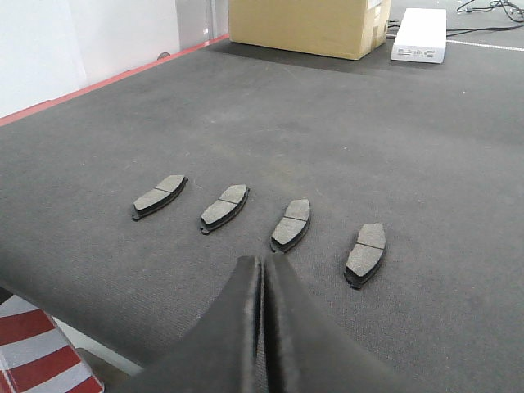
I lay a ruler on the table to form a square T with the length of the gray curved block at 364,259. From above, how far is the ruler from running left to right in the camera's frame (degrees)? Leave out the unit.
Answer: 26
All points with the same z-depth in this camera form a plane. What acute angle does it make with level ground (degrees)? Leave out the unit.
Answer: 55
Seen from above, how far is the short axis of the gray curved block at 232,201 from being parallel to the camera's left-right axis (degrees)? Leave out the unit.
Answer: 28
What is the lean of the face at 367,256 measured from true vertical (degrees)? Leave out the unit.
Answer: 88
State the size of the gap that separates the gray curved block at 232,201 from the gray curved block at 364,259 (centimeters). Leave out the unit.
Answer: 16.3
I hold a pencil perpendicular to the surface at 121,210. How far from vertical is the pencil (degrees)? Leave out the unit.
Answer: 0
